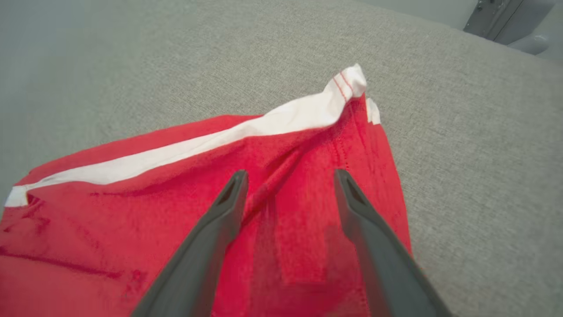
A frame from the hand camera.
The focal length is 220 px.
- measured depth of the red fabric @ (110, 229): 6 in
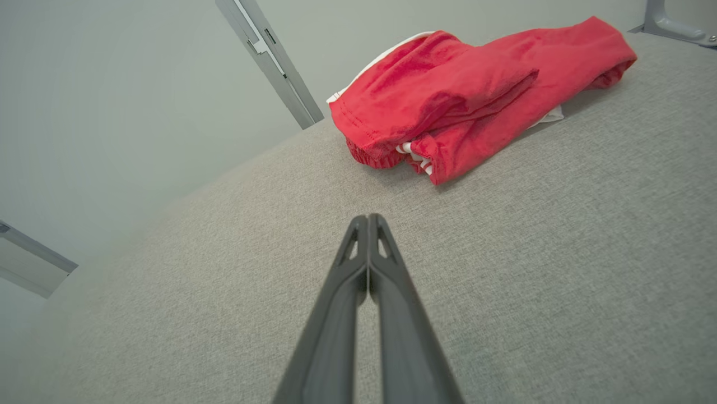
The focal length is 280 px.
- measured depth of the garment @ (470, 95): 8 in
